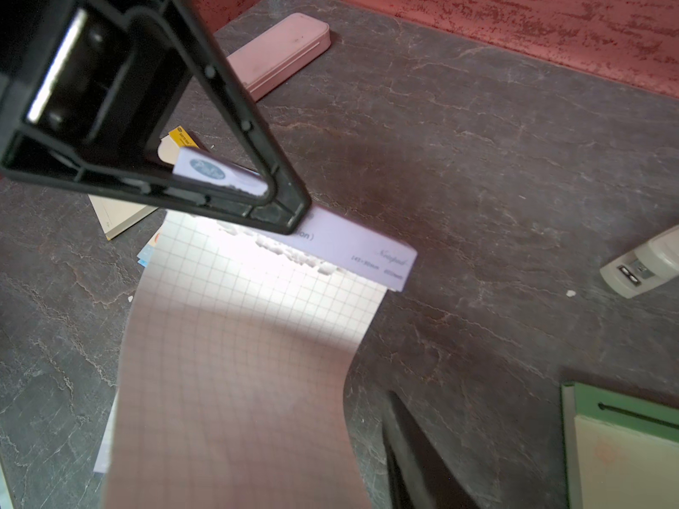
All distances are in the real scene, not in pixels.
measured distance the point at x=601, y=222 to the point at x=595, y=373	136 millimetres
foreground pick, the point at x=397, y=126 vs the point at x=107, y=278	the point at x=107, y=278
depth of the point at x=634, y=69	382 millimetres
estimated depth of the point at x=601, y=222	293 millimetres
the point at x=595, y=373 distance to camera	238 millimetres
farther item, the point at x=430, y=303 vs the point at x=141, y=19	the point at x=430, y=303
